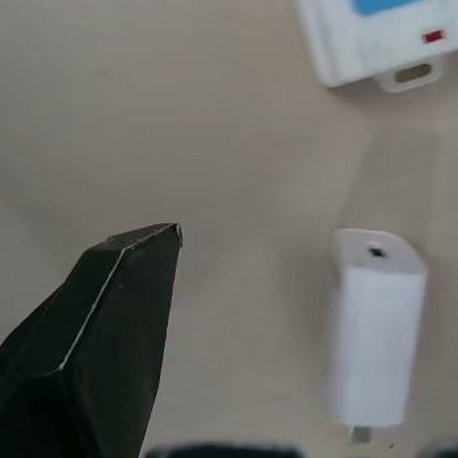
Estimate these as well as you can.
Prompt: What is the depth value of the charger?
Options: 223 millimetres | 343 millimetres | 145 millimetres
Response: 145 millimetres

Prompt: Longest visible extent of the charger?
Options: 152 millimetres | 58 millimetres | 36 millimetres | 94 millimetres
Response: 58 millimetres

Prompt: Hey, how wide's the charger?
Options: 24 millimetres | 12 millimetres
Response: 24 millimetres

